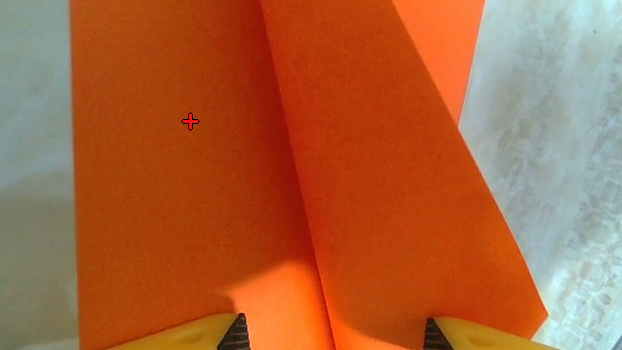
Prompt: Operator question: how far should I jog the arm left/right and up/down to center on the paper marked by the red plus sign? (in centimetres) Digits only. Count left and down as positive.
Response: [2.4, -4.7]

